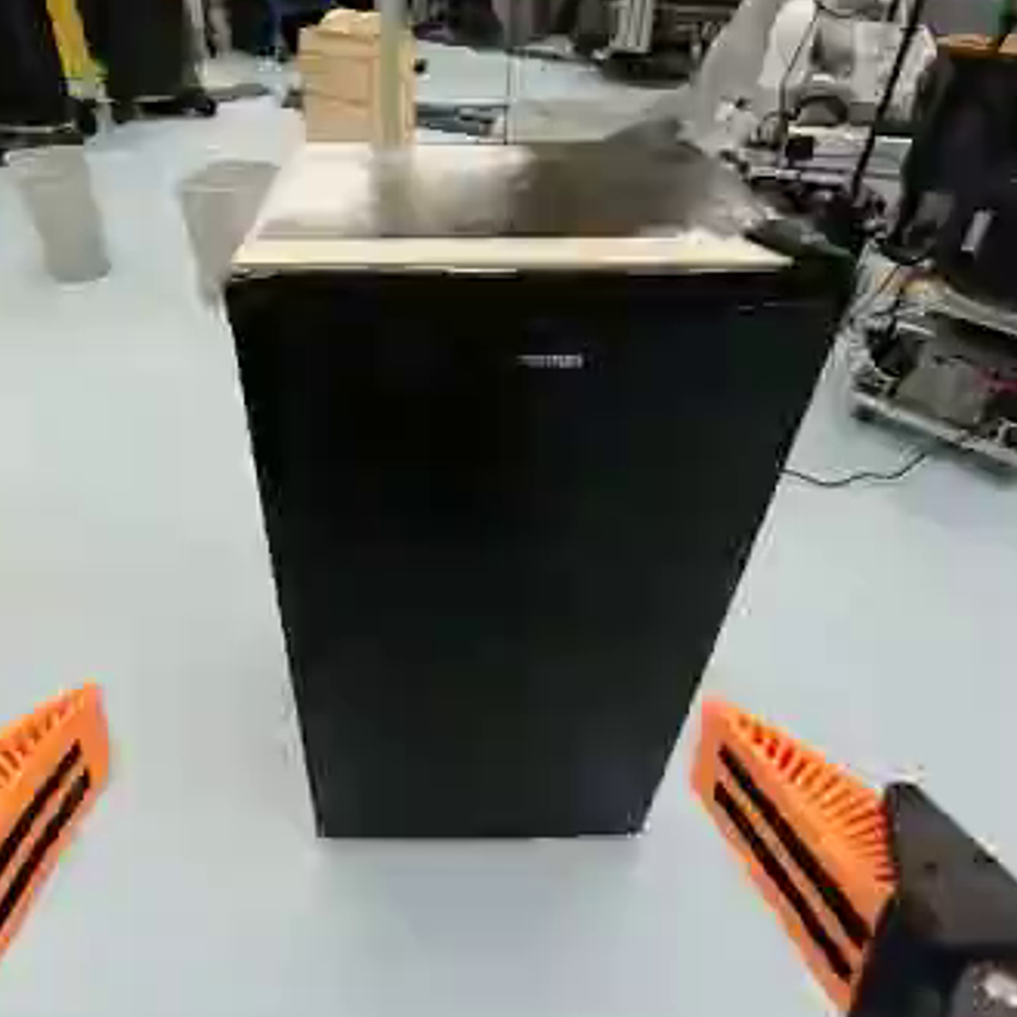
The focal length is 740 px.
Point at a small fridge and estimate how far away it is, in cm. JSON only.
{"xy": [536, 517], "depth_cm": 67.1}
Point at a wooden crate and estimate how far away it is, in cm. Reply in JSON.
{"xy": [341, 78], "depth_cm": 332.3}
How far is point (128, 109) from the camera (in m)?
4.582
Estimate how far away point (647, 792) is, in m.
0.966
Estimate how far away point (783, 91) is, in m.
2.287
